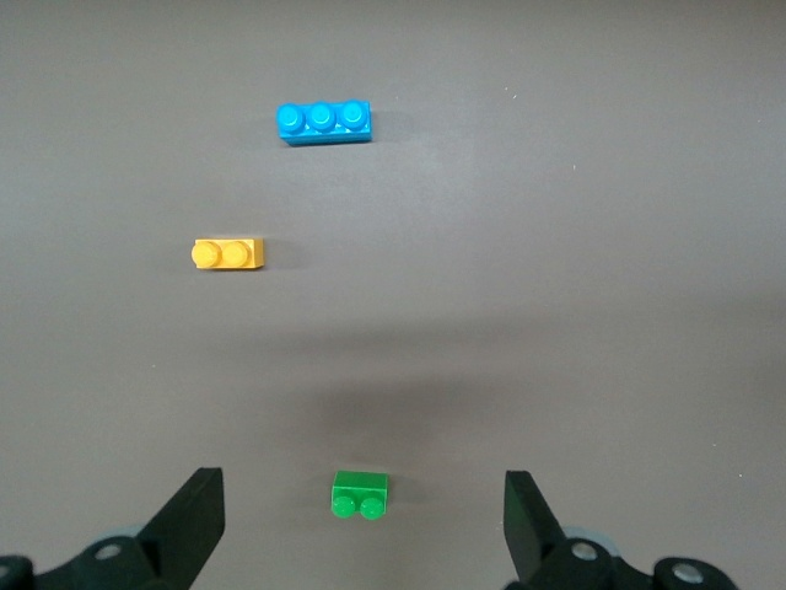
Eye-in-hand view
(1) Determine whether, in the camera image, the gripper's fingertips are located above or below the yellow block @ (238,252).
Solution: The gripper's fingertips appear below the yellow block @ (238,252) in the camera image.
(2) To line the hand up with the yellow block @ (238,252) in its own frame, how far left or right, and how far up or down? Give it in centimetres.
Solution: The gripper should go 15.4 cm left and 8.3 cm up.
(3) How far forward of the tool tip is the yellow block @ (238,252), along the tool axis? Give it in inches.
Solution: Roughly 13.3 in.
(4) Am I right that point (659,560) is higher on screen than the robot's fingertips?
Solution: No.
